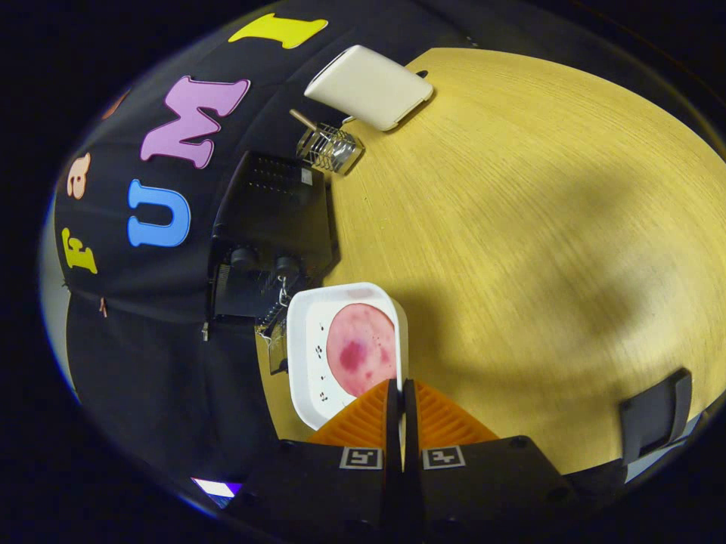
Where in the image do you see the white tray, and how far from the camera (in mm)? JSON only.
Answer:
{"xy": [306, 355], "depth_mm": 235}

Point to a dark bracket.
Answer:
[659,415]

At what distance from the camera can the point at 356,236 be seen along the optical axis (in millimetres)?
362

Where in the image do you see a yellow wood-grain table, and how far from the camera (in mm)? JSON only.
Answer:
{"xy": [556, 227], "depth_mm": 139}

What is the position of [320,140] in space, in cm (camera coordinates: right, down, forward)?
(-9.1, -28.0, 40.1)

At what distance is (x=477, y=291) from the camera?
0.639 feet

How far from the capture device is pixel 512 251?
0.559ft

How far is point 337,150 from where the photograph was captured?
1.303ft

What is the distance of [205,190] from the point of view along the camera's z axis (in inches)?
27.65

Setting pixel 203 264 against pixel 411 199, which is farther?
pixel 203 264

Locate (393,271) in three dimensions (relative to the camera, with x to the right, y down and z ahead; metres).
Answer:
(0.035, -0.001, 0.288)

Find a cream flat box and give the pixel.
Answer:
(370, 87)

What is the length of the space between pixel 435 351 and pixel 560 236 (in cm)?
16.9

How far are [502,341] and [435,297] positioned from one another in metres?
0.083

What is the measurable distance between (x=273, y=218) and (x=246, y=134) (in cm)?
52.8

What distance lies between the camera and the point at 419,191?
264 millimetres

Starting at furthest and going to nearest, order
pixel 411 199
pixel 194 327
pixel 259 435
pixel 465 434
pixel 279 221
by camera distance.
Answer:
1. pixel 194 327
2. pixel 259 435
3. pixel 279 221
4. pixel 411 199
5. pixel 465 434

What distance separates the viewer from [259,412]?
821mm

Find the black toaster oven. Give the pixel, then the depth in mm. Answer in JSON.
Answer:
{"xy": [275, 219], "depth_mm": 336}

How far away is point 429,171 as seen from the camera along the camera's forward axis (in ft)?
0.838

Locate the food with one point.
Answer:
(361, 350)

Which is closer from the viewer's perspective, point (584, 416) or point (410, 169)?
point (584, 416)

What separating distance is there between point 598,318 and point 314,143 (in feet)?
1.653
